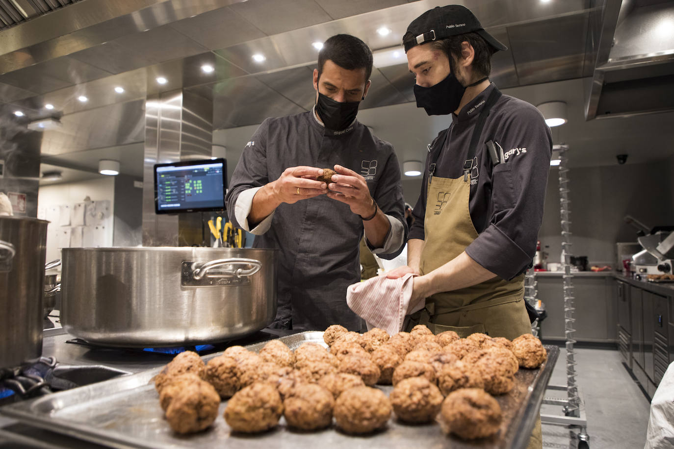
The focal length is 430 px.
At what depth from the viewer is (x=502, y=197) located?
3.46ft

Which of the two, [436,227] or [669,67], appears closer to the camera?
[436,227]

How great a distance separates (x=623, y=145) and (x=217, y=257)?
7554 millimetres

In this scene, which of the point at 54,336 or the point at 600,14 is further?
the point at 600,14

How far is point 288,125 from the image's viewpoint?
63.1 inches

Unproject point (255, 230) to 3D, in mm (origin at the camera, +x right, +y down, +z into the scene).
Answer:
(-266, 18, 1405)

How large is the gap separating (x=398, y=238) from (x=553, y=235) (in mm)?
8219

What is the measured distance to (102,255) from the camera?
908 millimetres

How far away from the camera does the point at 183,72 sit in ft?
11.5

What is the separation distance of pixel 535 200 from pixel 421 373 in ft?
1.85

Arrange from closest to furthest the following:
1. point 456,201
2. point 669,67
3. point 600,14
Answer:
point 456,201 < point 600,14 < point 669,67

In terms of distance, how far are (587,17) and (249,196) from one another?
2579 mm

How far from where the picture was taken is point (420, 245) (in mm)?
1424

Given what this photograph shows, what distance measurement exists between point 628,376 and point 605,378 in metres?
0.28

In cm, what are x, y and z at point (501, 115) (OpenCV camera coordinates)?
(44, -29, 116)

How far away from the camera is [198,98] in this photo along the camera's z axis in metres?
4.05

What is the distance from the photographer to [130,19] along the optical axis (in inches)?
99.1

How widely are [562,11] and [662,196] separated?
6.97 metres

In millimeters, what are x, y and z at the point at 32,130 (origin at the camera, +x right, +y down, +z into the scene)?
(-3578, -1104, 5070)

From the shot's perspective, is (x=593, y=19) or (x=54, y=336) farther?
(x=593, y=19)

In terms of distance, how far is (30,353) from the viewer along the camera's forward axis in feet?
2.50

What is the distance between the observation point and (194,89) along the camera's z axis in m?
3.92

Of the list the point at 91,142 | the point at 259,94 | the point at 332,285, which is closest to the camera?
the point at 332,285
